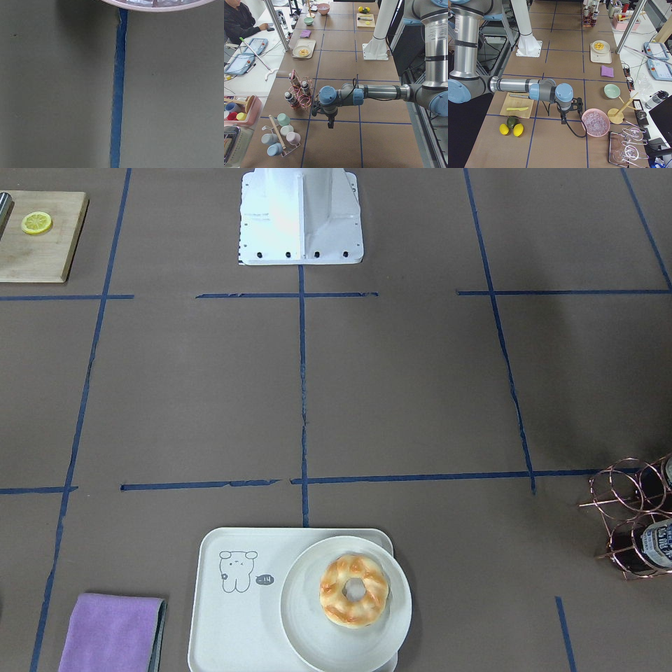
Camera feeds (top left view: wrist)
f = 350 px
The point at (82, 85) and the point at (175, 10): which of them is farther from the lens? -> point at (82, 85)
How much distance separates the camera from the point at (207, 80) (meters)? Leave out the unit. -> 0.356
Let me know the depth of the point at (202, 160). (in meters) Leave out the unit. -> 0.358
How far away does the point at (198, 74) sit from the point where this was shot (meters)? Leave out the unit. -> 0.357
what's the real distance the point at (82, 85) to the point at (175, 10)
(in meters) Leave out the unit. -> 0.141
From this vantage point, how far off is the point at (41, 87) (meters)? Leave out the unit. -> 0.370
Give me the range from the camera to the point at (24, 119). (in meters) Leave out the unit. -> 0.372
